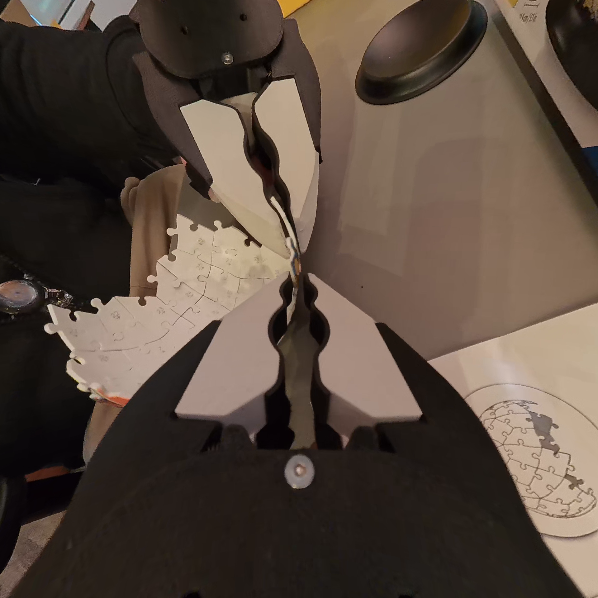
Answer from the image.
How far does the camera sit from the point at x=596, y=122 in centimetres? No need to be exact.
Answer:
10
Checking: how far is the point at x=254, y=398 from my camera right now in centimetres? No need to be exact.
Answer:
7
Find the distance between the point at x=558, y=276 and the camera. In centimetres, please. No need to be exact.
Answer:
11
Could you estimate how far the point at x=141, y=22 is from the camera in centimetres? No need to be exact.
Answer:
12
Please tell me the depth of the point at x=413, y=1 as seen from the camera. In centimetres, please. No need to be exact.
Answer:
21
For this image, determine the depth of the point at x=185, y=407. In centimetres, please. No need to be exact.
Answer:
6
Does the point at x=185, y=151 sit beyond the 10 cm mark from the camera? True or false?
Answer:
true
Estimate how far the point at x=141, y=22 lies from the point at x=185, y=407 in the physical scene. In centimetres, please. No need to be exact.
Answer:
18
